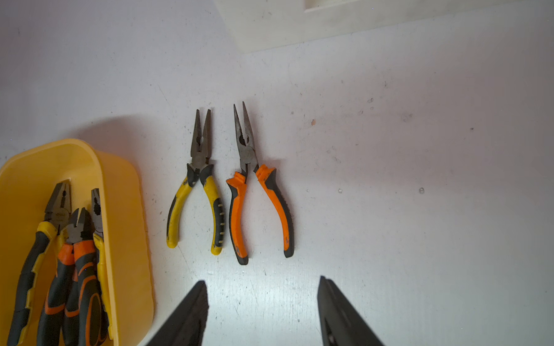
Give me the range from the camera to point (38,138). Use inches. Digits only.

12.1

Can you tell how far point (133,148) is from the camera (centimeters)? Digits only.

27.8

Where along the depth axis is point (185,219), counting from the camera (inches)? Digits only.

10.2

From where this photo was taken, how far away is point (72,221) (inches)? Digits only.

10.3

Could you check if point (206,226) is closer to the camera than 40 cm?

yes

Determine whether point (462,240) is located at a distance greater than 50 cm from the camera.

no

